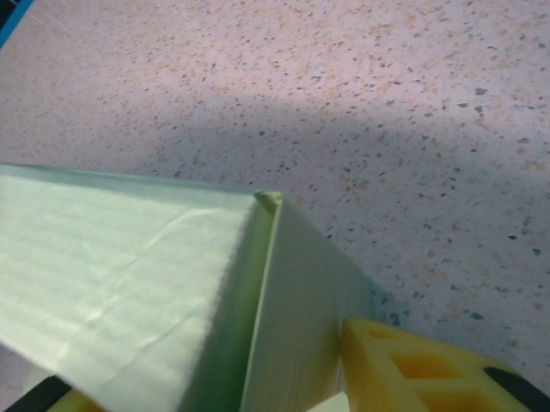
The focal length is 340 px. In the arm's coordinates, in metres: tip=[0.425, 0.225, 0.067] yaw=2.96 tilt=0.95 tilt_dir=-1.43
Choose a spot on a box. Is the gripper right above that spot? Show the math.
Box: at (129, 275)
Spot straight below the gripper: (281, 334)
Gap right in the image ~ -0.011 m
Gap up in the image ~ 0.008 m
Image right, in the arm's axes = (cos(yaw), sin(yaw)) = (cos(2.96), sin(2.96)) = (-0.984, 0.181)
Image up, in the arm's axes = (-sin(yaw), cos(yaw)) = (-0.181, -0.984)
Move = gap right * image right + gap up * image up = -0.011 * (-0.984, 0.181) + 0.008 * (-0.181, -0.984) = (0.009, -0.010) m
Goal = tip + move = (0.425, 0.225) + (0.009, -0.010) = (0.434, 0.215) m
Distance to move = sqrt(0.009**2 + (-0.010)**2) = 0.013 m
Lined up (within 0.02 m)? 0.013 < 0.02, so yes
